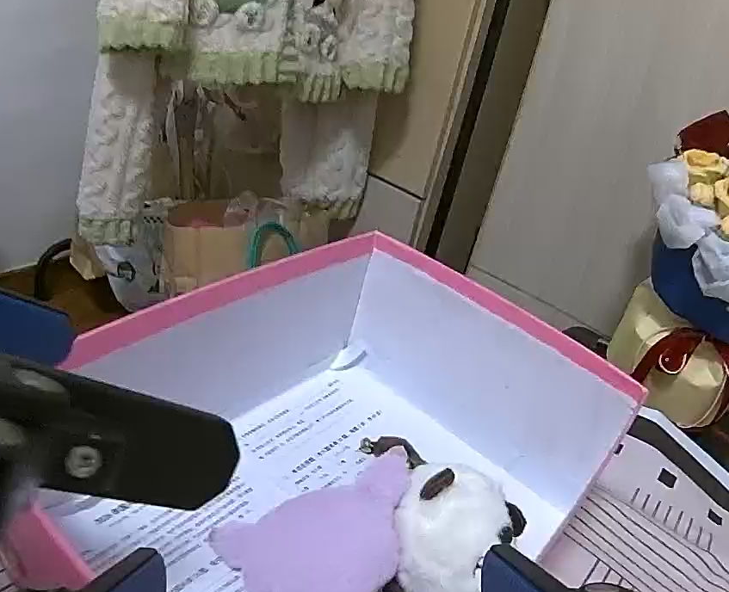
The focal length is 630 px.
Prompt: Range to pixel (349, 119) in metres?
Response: 1.265

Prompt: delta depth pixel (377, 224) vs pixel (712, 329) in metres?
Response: 0.684

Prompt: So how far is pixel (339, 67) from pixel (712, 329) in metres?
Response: 0.766

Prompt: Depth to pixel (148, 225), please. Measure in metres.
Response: 1.301

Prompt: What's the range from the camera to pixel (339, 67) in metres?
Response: 1.126

